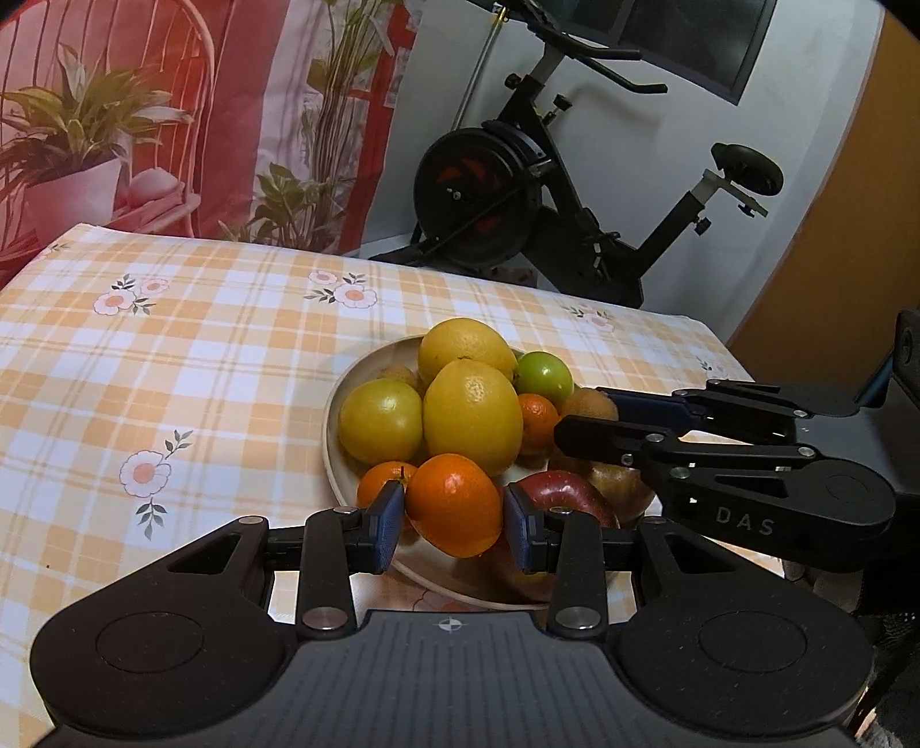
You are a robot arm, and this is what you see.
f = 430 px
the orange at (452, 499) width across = 3.8 centimeters
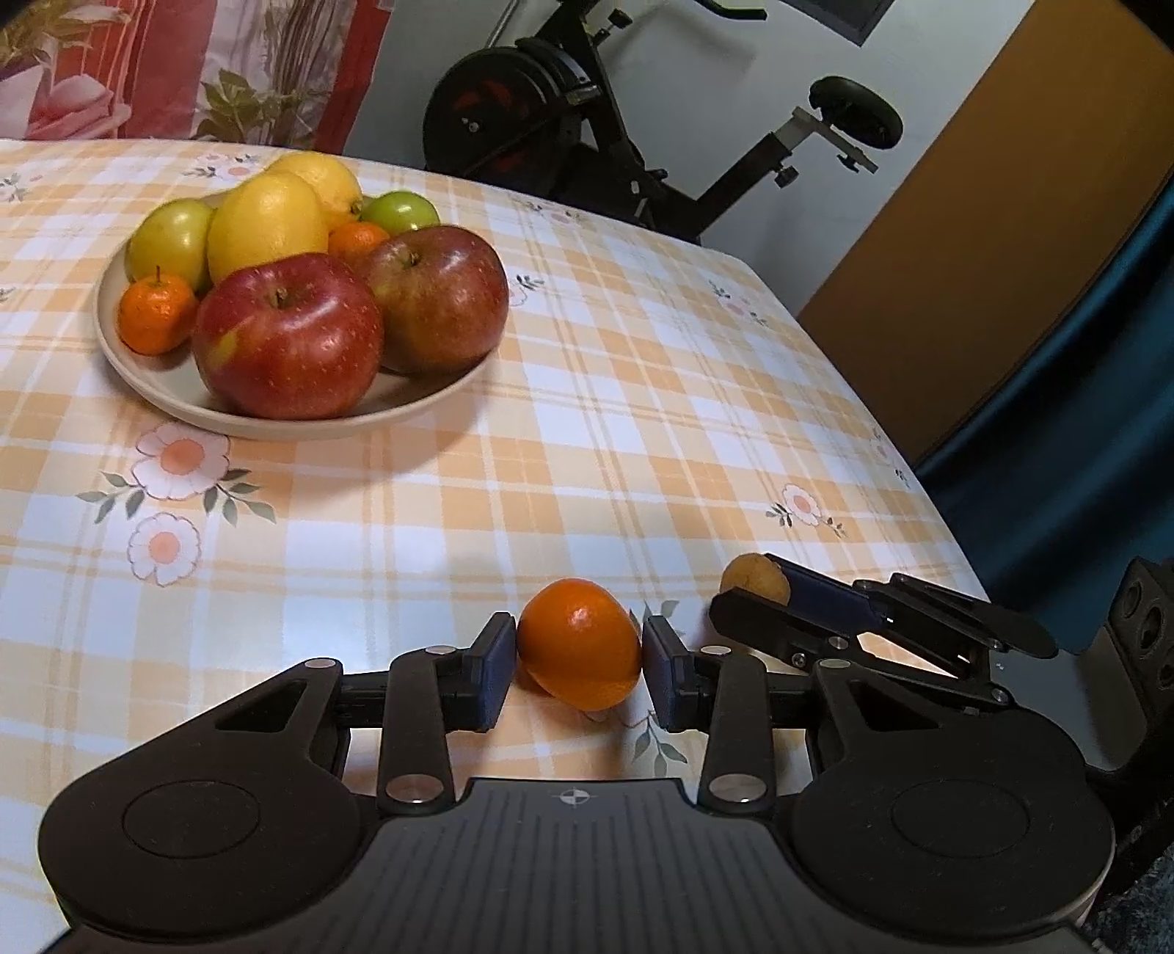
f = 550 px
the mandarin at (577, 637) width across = 3.8 centimeters
